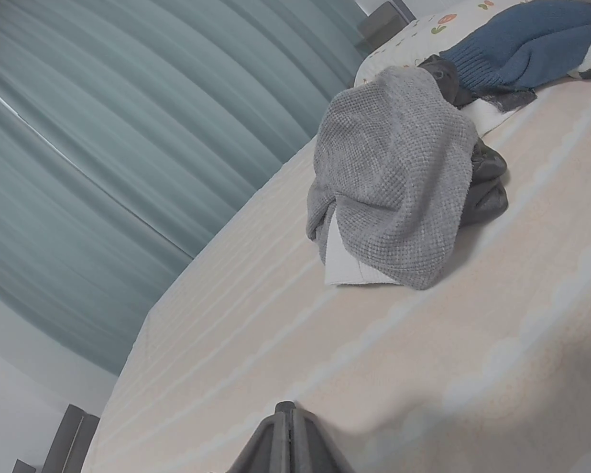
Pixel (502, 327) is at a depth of 11.5 centimeters.
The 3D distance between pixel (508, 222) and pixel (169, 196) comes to 154.7 centimeters.
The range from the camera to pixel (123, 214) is 139.3 centimeters.
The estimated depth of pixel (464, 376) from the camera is 11.1 centimeters.
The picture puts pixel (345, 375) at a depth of 16.8 centimeters.
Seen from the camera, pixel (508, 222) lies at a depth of 16.2 centimeters.
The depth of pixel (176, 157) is 132.4 centimeters.
